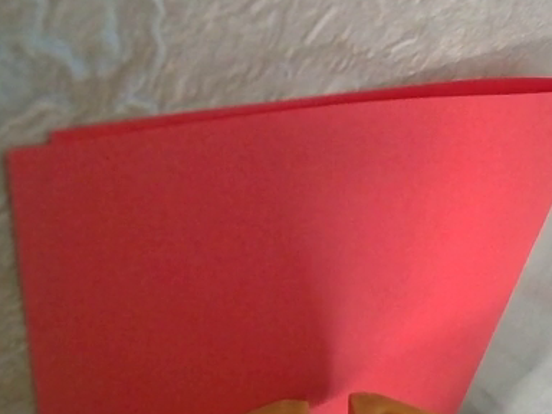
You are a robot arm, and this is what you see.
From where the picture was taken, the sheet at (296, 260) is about 7.7 cm away.
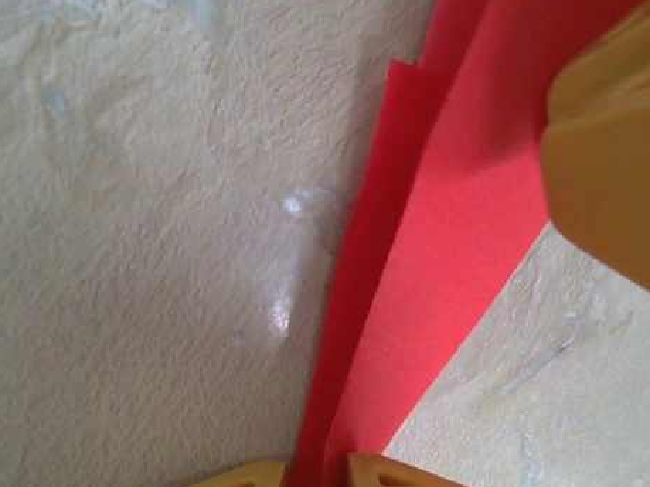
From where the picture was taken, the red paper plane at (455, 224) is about 9.0 cm away.
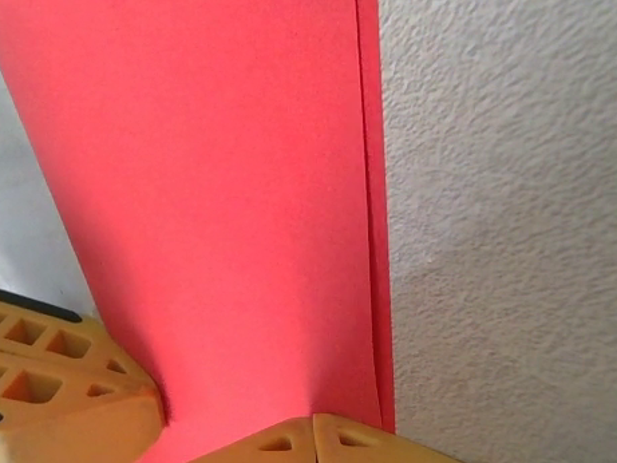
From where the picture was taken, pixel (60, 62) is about 10.6 cm away.
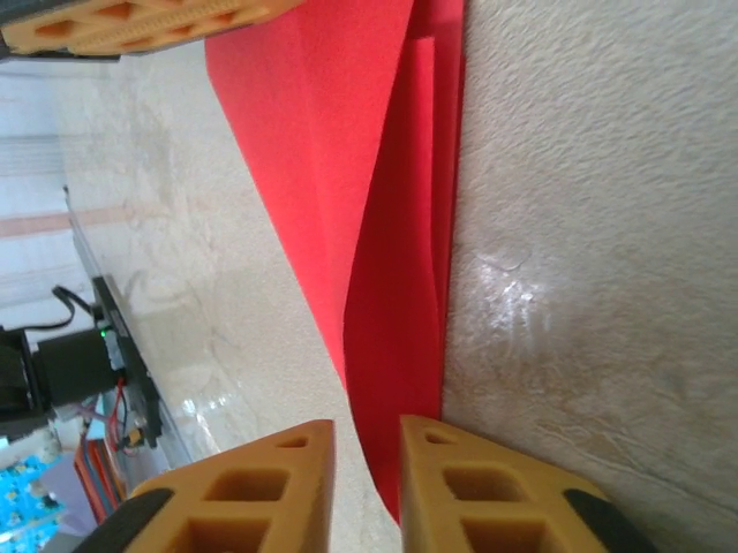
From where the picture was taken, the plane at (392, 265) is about 8.4 cm away.
